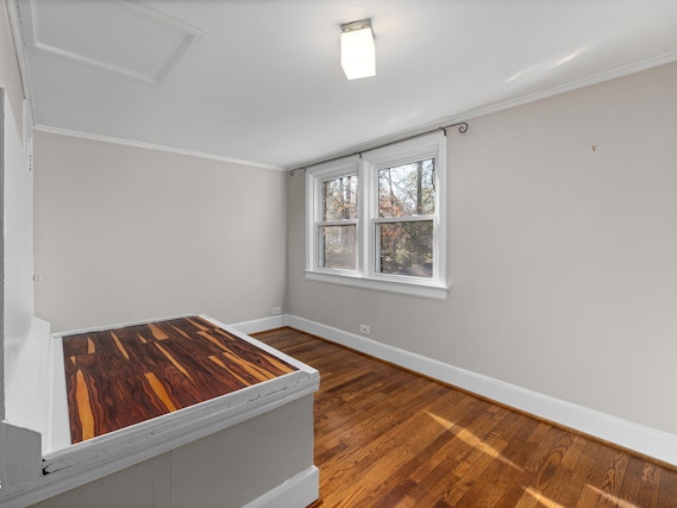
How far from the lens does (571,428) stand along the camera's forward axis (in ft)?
6.96

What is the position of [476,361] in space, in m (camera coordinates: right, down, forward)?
(1.11, 0.86, 2.61)

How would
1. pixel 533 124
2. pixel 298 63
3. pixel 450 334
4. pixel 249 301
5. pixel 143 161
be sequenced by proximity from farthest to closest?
1. pixel 249 301
2. pixel 143 161
3. pixel 450 334
4. pixel 533 124
5. pixel 298 63

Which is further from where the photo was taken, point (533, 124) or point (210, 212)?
point (210, 212)

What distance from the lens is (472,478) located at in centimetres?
171

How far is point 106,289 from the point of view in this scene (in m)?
3.24

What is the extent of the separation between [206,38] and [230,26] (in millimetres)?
175

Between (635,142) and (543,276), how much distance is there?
3.09ft

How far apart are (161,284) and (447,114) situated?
3.29 meters

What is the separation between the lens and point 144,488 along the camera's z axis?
3.34 ft

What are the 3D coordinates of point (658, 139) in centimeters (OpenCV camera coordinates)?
(180, -64, 182)

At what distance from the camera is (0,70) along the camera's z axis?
1190mm

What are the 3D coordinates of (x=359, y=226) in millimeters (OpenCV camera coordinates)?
(234, -297, 3562)

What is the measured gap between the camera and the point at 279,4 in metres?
1.39

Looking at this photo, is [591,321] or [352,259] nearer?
[591,321]

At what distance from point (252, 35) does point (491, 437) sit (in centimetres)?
266

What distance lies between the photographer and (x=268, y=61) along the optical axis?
183 centimetres

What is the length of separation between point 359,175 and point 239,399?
2.77 m

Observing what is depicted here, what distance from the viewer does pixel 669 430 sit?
1.81 m

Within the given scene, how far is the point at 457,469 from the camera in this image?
70.2 inches

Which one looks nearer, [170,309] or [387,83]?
[387,83]

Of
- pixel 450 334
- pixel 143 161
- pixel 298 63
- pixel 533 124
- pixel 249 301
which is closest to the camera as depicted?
pixel 298 63

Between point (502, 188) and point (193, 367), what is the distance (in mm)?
2338
